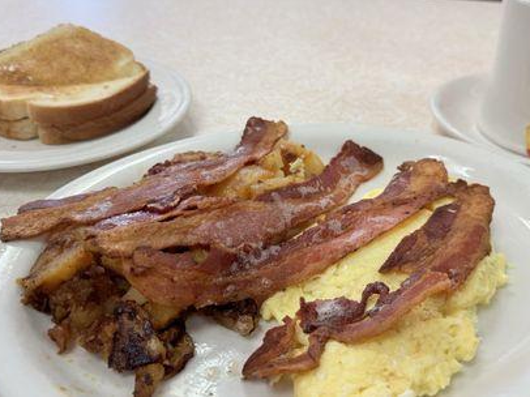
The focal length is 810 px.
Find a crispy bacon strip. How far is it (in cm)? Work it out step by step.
Pixel: (293, 251)
Endpoints: (149, 298), (447, 188)
Size in pixels = sqrt((447 - 149)^2 + (298 - 188)^2) = 318 px
True size: about 14.3 cm
Distance from the camera = focal length * true size / size in pixels = 810 * 14.3 / 318 = 36.4 cm
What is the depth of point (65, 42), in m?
0.544
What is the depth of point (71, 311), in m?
0.349
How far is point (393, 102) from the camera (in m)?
0.556
